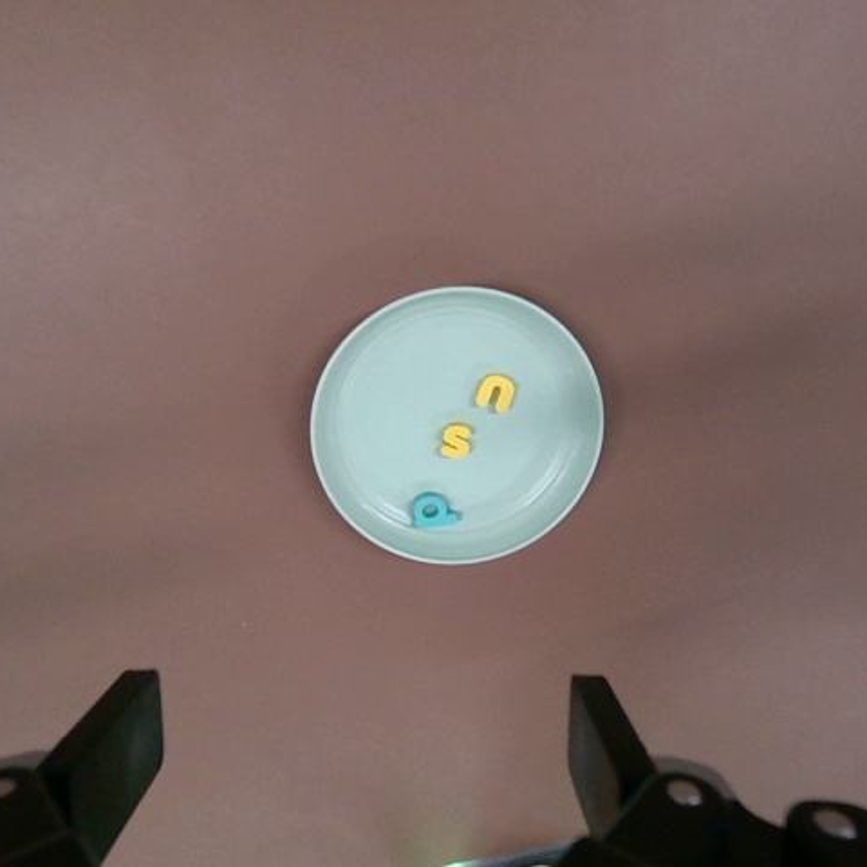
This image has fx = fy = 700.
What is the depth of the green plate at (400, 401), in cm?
47.1
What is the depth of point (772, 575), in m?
0.549
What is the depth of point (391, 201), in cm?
44.4
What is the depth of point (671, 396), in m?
0.495
